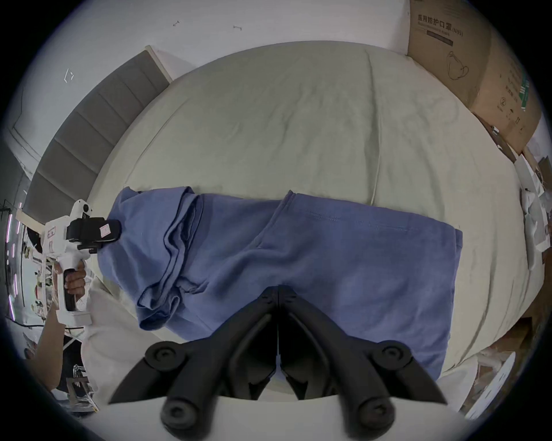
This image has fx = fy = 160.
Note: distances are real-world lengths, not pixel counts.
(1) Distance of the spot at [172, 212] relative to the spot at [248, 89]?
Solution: about 0.307 m
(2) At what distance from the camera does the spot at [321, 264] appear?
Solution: about 0.144 m
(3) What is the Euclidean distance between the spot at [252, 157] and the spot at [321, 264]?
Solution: about 0.148 m
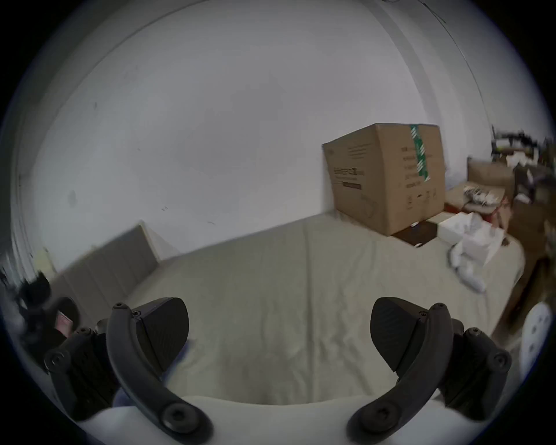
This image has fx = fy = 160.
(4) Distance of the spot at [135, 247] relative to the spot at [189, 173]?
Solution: about 0.675 m
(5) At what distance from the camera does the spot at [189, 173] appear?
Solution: about 1.017 m
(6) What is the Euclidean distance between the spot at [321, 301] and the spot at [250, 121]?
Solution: about 1.105 m
